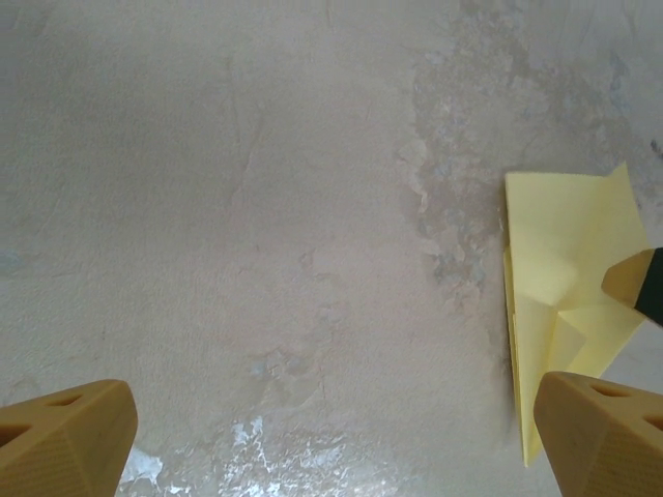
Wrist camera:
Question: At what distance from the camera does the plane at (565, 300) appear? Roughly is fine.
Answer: 12 inches or so.

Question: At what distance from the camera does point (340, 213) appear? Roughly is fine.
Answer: 9 inches or so.

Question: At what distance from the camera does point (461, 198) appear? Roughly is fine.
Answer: 11 inches or so.

